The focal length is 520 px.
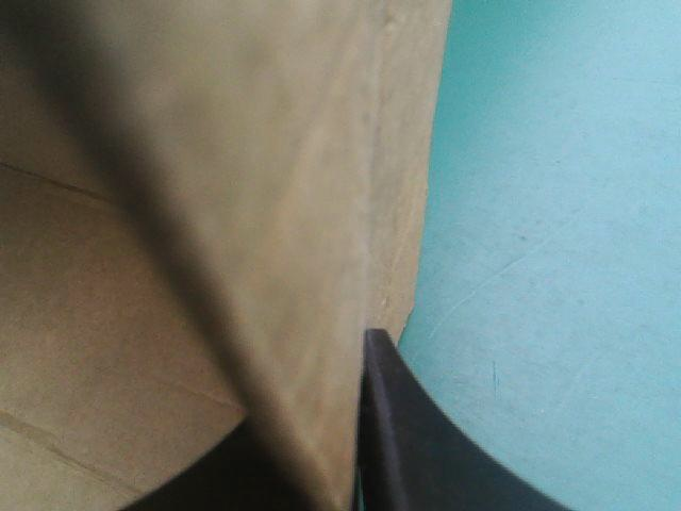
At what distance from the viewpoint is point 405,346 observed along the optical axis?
19.2 centimetres

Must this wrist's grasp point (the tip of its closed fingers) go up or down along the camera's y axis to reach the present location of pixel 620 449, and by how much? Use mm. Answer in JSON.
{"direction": "down", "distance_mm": 38}

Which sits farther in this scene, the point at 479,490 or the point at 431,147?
the point at 431,147

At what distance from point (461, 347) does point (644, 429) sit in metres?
0.061

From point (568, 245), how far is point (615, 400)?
56mm

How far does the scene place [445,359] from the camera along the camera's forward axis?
18.8 centimetres

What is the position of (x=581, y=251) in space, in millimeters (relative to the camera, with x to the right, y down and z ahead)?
(90, 8, 197)

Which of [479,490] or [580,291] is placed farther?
[580,291]

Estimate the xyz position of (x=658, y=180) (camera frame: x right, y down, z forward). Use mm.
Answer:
(123, -19, 204)

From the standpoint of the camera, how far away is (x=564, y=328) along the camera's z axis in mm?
187

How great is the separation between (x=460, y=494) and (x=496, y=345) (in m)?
0.132

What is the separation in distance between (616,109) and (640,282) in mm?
75

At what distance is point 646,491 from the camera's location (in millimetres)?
163

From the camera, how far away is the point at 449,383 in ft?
0.606

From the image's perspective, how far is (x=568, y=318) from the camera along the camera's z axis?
0.188 meters

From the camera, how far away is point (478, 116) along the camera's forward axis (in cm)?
22.8

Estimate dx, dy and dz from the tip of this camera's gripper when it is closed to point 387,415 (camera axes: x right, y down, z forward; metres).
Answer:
(0.006, -0.003, -0.039)

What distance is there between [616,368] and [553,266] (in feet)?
0.131

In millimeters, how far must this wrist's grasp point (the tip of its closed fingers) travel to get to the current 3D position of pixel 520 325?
93

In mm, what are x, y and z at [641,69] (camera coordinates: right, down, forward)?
(128, -68, 225)

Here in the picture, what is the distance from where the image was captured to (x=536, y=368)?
183 millimetres

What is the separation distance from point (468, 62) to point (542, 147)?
0.177ft

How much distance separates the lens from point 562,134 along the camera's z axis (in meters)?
0.219

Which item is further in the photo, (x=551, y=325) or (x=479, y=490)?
(x=551, y=325)

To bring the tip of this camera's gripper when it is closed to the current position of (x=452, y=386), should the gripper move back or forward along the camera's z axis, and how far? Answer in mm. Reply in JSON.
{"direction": "forward", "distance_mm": 62}
